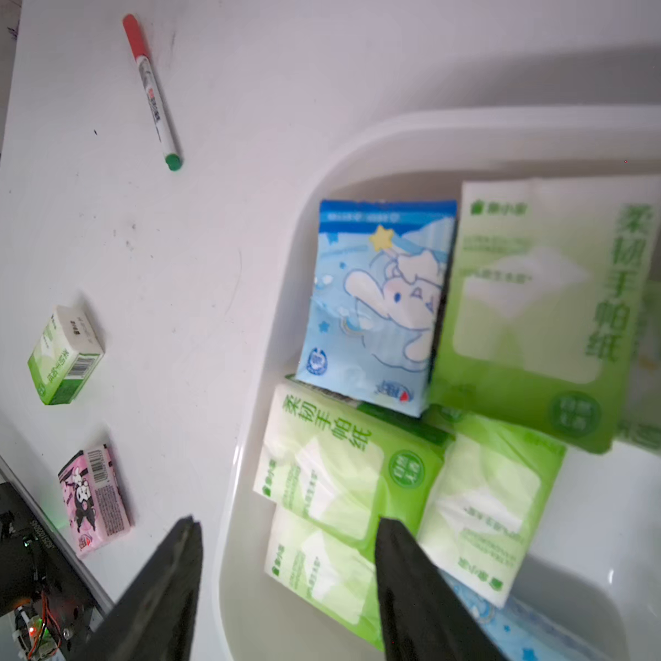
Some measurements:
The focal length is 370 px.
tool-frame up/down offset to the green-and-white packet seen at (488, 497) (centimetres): down: 3.0
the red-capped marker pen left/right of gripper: left
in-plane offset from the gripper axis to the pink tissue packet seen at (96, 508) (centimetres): left: 14.7, then down: 16.4
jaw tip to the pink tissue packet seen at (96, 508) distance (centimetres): 26.2
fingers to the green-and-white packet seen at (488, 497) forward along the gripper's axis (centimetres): 3.9
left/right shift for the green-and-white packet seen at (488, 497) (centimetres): right: 8.0
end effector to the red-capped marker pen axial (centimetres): 30.3
